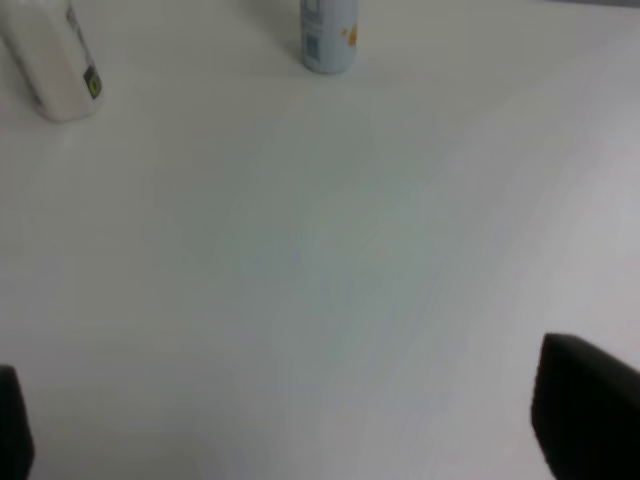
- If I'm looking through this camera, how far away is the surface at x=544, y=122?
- 52.2 centimetres.
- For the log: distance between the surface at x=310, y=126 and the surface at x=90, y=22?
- 25.6 centimetres.
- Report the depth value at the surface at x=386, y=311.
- 41.7 centimetres.
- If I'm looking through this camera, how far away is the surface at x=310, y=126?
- 51.9 centimetres.
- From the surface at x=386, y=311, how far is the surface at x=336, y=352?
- 4.6 centimetres.
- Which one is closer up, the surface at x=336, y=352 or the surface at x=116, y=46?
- The surface at x=336, y=352.
